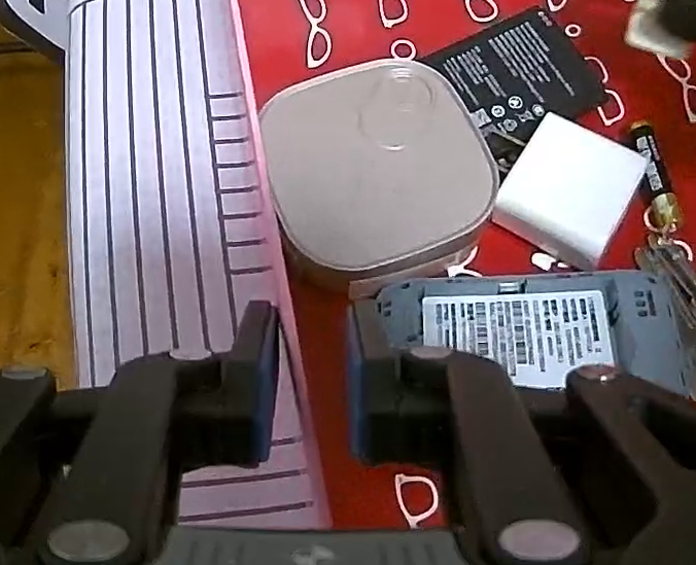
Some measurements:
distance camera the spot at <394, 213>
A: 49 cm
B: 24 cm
B
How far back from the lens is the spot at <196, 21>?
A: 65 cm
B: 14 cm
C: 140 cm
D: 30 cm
D
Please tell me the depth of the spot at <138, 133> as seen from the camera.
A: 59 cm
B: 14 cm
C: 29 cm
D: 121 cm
C
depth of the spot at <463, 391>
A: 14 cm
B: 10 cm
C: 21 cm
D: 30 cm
B
